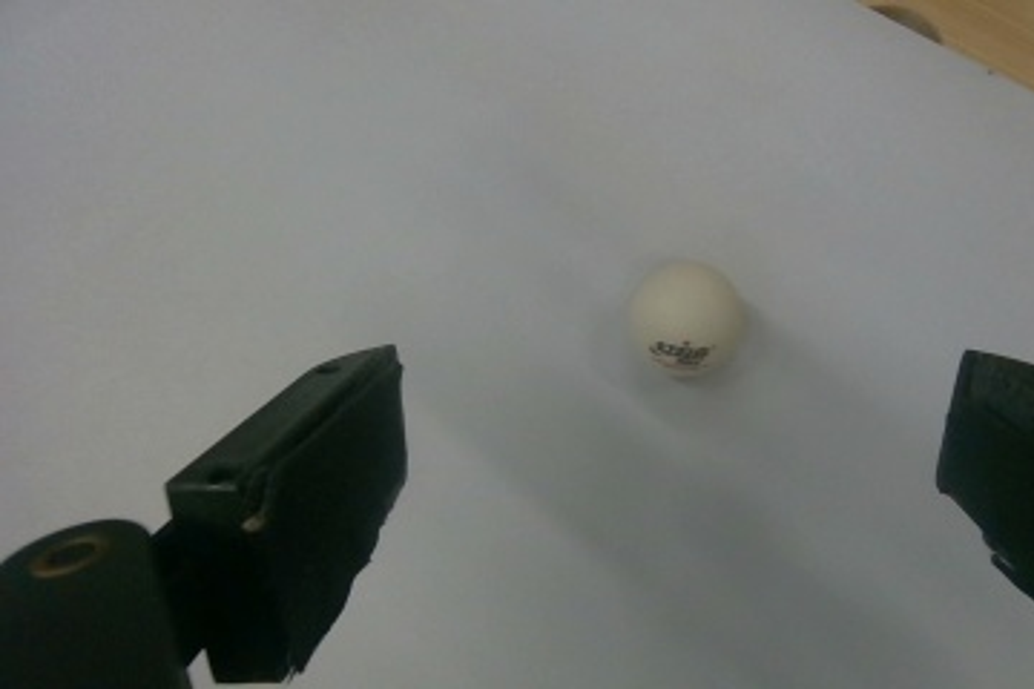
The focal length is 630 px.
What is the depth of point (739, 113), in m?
0.28
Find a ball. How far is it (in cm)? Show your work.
Location: (687, 317)
Endpoints: (636, 293), (739, 345)
Apparent span = √((739 − 636)² + (345 − 293)²) = 115 px
Actual span ≈ 3.8 cm
Distance = focal length × actual span ÷ apparent span = 630 × 3.8 ÷ 115 = 20.8 cm
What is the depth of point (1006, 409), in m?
0.08
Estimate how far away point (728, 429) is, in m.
0.23
